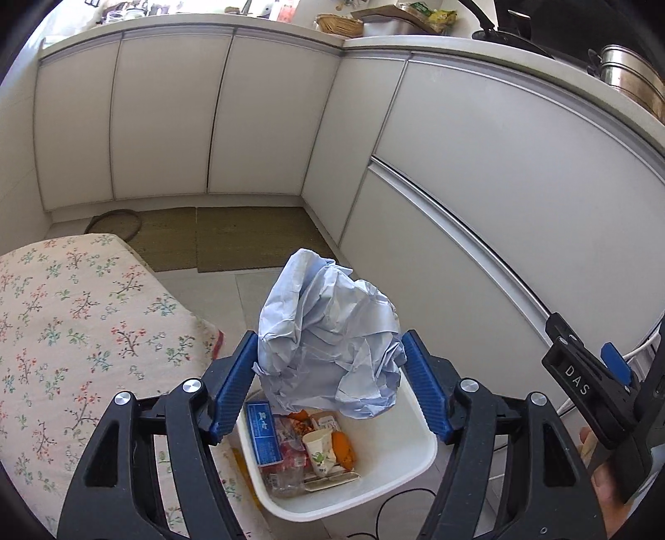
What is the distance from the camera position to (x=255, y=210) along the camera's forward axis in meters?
1.046

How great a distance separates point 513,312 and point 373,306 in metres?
0.382

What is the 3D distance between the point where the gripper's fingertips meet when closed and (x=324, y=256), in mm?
830

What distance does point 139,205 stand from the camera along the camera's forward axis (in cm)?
79.9

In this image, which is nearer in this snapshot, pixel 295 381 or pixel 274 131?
pixel 295 381

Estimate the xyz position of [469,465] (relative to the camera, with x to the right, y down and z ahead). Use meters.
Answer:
(0.032, 0.046, 0.041)

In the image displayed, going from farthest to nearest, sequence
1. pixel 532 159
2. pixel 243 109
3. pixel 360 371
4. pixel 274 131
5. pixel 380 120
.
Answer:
pixel 274 131 → pixel 243 109 → pixel 380 120 → pixel 532 159 → pixel 360 371

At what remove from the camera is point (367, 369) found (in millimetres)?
99

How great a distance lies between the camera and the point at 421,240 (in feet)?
1.758

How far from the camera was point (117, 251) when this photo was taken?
336 mm

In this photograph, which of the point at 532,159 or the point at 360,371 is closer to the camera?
the point at 360,371

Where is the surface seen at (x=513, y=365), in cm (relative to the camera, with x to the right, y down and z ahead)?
(32.0, 16.6, 34.8)

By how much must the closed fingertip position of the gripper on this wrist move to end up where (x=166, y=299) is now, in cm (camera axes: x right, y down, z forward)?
(-24.1, 0.6, 18.6)

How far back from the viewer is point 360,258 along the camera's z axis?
0.751m

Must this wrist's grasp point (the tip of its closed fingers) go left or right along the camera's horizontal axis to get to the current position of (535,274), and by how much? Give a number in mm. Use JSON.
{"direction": "right", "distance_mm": 326}

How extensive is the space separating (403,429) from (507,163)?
0.460m

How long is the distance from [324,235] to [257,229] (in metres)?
0.268

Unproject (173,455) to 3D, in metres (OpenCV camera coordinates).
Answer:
(-0.039, 0.045, 0.042)

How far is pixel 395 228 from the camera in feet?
1.989

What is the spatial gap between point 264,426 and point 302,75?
40.55 inches

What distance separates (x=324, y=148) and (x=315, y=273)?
0.895 metres

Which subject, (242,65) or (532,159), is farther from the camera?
(242,65)

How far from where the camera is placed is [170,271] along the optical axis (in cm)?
67.6

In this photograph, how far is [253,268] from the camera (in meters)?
0.796

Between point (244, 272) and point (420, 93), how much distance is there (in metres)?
0.707

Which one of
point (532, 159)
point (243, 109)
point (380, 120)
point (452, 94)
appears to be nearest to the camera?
point (532, 159)

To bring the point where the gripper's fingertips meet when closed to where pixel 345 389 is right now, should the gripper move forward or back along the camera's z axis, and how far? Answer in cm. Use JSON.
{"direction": "back", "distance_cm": 3.1}
